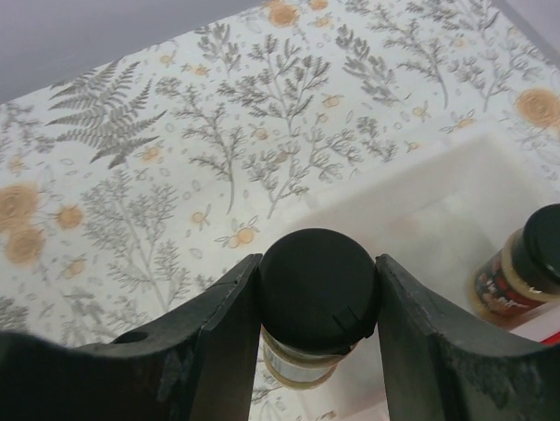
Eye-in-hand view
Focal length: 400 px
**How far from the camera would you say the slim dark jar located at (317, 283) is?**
4.9 inches

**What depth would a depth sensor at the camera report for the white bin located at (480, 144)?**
9.1 inches

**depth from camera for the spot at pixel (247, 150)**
13.5 inches

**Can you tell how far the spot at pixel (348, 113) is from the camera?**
13.5 inches

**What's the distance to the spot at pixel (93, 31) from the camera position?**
16.5 inches

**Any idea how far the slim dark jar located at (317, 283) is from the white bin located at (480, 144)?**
6.5 inches

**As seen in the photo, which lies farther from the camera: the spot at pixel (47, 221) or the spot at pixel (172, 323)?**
the spot at pixel (47, 221)

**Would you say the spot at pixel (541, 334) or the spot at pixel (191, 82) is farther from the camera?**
the spot at pixel (191, 82)

